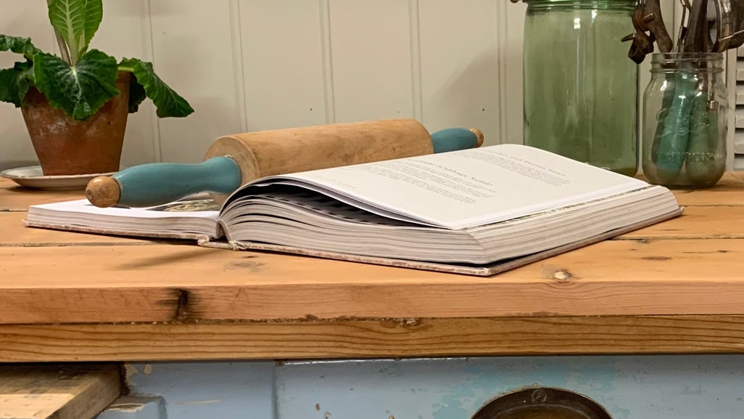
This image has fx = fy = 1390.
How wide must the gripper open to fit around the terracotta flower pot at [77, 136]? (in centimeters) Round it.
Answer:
It's about 9 cm across.
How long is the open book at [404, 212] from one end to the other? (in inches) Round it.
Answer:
About 19 in.
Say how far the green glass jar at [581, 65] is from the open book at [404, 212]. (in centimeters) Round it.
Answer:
roughly 42 cm
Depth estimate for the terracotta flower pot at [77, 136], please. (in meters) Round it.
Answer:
The camera is 1.30 m from the terracotta flower pot at [77, 136].
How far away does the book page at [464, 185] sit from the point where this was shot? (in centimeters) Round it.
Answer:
Estimated at 105 cm.
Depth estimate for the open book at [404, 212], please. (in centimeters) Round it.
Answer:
Approximately 97 cm.
